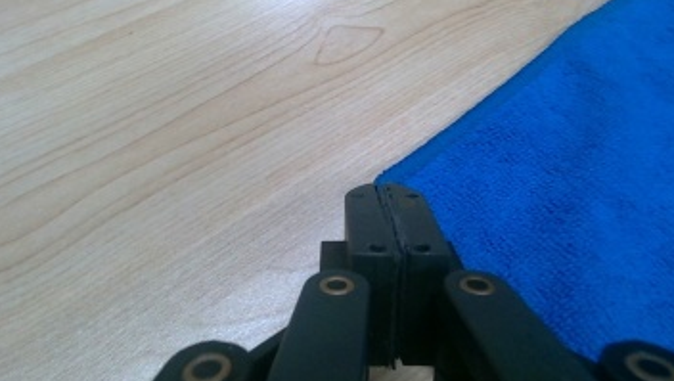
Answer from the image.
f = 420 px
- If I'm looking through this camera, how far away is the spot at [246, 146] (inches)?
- Looks like 5.1 inches.
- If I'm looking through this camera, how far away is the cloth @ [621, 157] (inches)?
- Looks like 5.4 inches.
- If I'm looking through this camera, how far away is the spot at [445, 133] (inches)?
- Looks like 5.4 inches.
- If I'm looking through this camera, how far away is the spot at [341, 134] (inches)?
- Looks like 5.3 inches.
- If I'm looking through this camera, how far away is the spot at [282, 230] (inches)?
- Looks like 4.7 inches.
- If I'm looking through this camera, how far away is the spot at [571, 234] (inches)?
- Looks like 4.2 inches.
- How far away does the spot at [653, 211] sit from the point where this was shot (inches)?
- Close to 5.1 inches.
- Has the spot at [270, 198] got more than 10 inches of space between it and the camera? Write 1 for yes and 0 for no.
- 0
